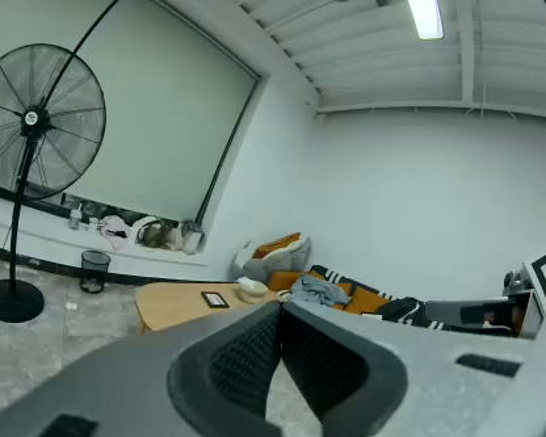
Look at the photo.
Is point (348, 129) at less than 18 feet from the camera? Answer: Yep
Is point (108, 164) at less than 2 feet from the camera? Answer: Nope
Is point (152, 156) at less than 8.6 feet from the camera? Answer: Yep
